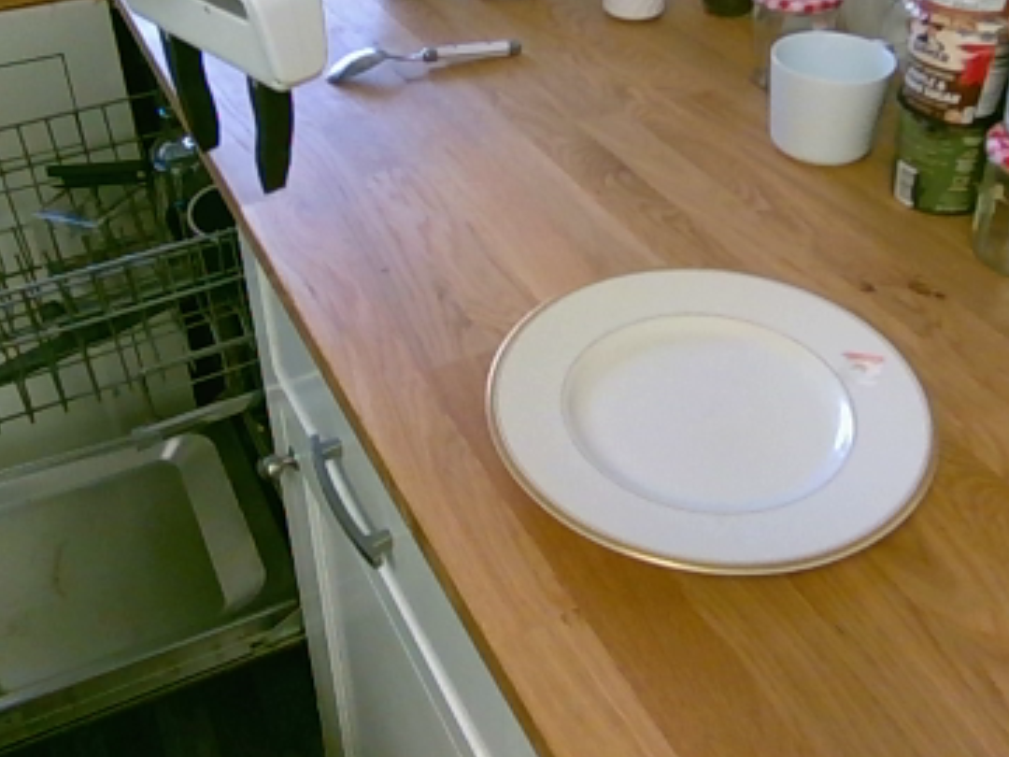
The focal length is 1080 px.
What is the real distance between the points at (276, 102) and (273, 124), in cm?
1.7
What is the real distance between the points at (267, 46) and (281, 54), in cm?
1.0
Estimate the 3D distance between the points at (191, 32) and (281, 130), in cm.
8.7
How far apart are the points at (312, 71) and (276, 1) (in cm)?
5.2
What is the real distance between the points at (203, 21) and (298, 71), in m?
0.087
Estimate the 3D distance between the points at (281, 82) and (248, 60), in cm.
3.2
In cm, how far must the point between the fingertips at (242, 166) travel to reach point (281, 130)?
7.4
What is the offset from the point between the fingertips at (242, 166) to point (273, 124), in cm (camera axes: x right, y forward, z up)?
3.8, -6.5, 2.5
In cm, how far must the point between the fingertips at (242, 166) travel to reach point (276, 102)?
9.4
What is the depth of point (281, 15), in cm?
64.5
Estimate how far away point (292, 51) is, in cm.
65.8
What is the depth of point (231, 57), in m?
0.694
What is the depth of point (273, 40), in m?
0.646
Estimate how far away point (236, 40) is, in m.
0.679
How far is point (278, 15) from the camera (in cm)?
64.4
